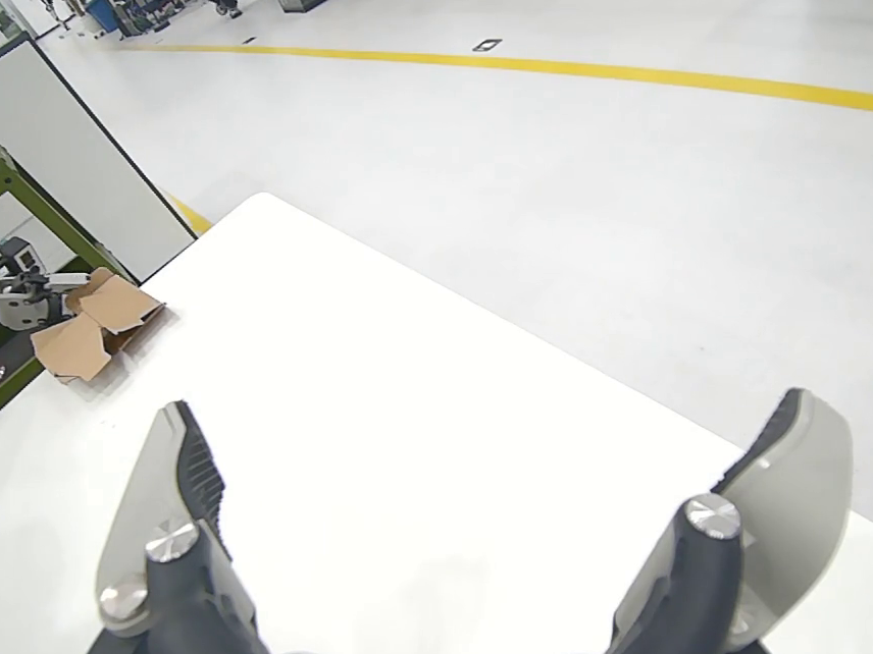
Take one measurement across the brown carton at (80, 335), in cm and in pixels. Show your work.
Real size ≈ 14.1 cm
Edge pixels: (48, 370), (130, 284)
Apparent size = √((130 - 48)² + (370 - 284)²) = 119 px
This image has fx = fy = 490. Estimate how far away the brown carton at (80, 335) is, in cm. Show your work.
Depth = focal length × real size / apparent size = 490 × 14.1 / 119 = 58.1 cm
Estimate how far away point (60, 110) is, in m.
1.285
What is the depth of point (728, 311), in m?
1.097
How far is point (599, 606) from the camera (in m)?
0.288
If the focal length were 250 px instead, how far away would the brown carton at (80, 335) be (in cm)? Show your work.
Depth = focal length × real size / apparent size = 250 × 14.1 / 119 = 29.6 cm
